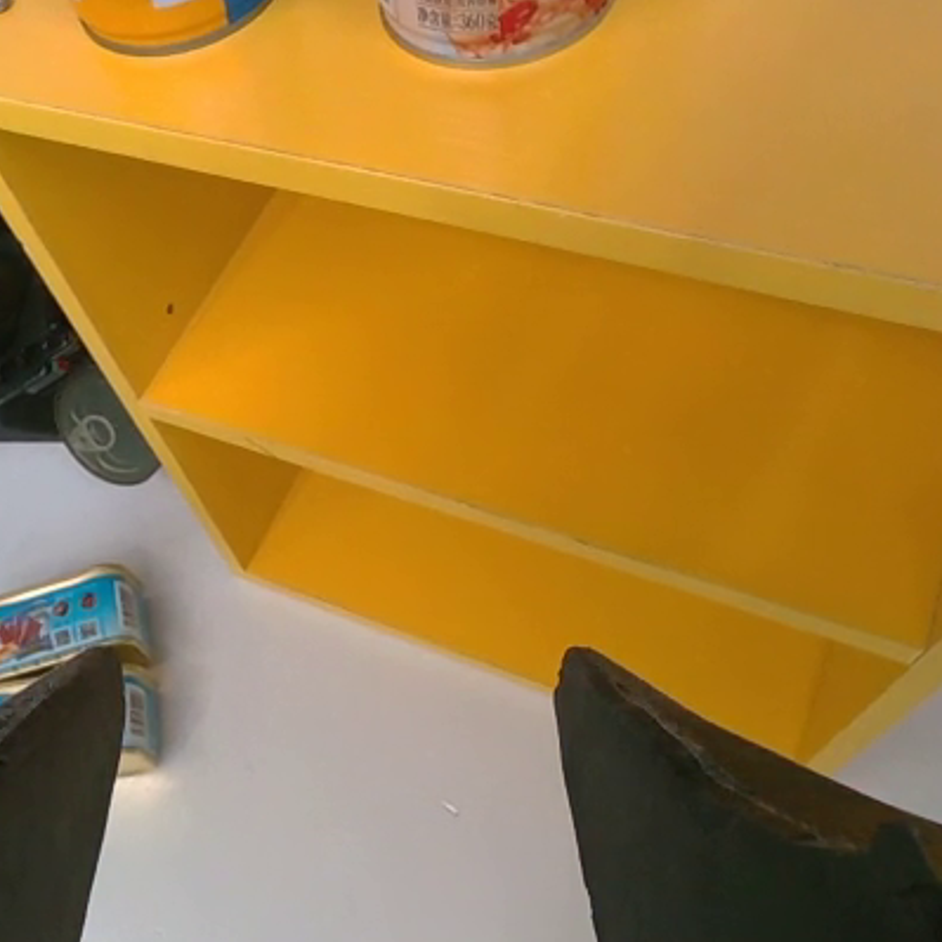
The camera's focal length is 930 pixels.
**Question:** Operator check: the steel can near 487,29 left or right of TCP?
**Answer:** right

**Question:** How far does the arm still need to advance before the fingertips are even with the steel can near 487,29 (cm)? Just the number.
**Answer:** 16.1

